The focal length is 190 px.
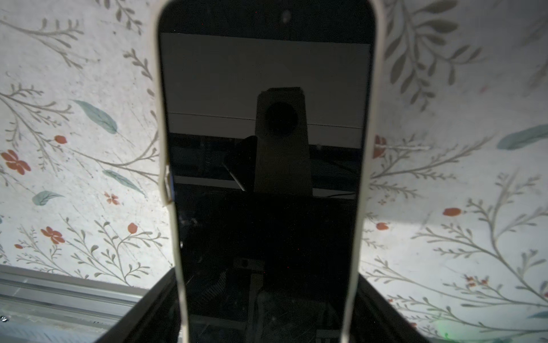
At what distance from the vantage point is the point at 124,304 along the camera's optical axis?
0.20 m

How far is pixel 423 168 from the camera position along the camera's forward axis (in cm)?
10.1

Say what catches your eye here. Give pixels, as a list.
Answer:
- white-cased phone (267, 149)

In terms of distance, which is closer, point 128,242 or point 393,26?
point 393,26

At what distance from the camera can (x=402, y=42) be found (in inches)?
3.18

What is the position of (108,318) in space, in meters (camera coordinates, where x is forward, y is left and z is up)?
(0.213, 0.174, -0.156)

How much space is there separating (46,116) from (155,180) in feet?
0.24

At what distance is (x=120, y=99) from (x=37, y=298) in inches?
10.53

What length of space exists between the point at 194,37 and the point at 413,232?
0.16m

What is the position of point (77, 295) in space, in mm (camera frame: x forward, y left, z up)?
(201, 197, -125)

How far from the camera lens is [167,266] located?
0.531 ft

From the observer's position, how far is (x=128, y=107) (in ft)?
0.36

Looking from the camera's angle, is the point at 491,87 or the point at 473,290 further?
the point at 473,290

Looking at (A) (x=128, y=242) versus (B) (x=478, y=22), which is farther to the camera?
(A) (x=128, y=242)

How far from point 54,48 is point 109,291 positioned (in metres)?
0.20

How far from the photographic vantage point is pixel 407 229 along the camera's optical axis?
11.7 cm

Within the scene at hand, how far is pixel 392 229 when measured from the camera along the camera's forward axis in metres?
0.12

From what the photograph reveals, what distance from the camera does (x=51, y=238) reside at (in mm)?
166
